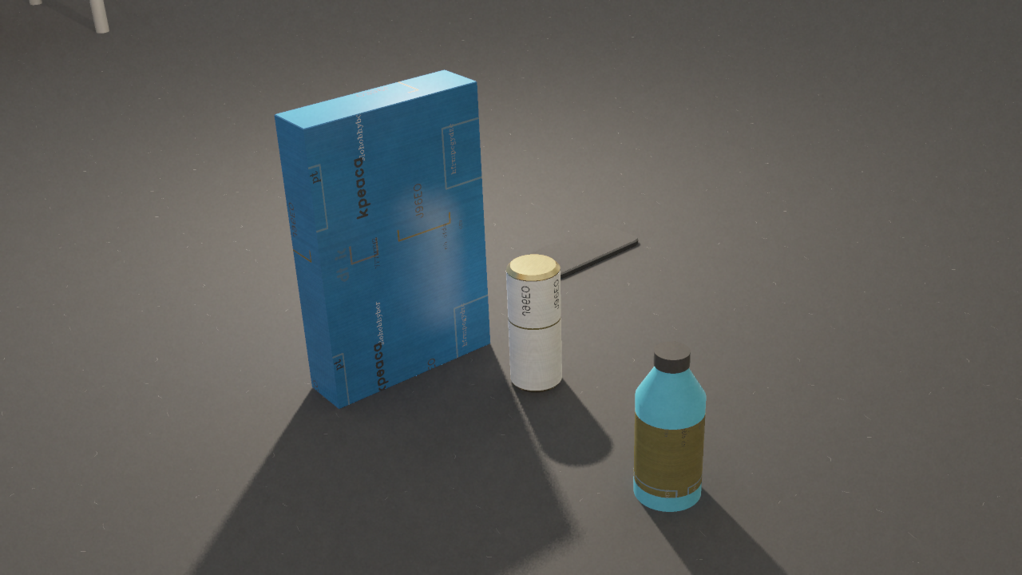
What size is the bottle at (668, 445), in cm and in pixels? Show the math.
Actual span ≈ 15.1 cm
Opposite edges: (665, 511), (673, 342)
Span in the image = √((673 - 665)² + (511 - 342)²) = 169 px
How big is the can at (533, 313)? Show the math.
Actual span ≈ 14.0 cm
Opposite edges: (532, 255), (535, 392)
Span in the image = √((535 - 532)² + (392 - 255)²) = 137 px
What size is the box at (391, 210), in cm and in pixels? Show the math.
Actual span ≈ 30.2 cm
Opposite edges: (374, 88), (414, 376)
Span in the image = √((414 - 374)² + (376 - 88)²) = 291 px
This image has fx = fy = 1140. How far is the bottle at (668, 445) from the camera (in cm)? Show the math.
Depth = focal length × actual span / span in the image = 1140 × 15.1 / 169 = 101.9 cm
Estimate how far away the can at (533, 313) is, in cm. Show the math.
Depth = focal length × actual span / span in the image = 1140 × 14.0 / 137 = 116.5 cm
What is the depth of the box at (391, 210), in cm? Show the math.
Depth = focal length × actual span / span in the image = 1140 × 30.2 / 291 = 118.3 cm
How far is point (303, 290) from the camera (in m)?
1.112
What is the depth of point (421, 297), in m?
1.155
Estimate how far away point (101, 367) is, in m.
1.226
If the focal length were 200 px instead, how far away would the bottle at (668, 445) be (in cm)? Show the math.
Depth = focal length × actual span / span in the image = 200 × 15.1 / 169 = 17.9 cm
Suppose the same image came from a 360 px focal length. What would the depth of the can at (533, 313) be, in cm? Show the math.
Depth = focal length × actual span / span in the image = 360 × 14.0 / 137 = 36.8 cm
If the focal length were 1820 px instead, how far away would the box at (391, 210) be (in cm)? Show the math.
Depth = focal length × actual span / span in the image = 1820 × 30.2 / 291 = 188.9 cm
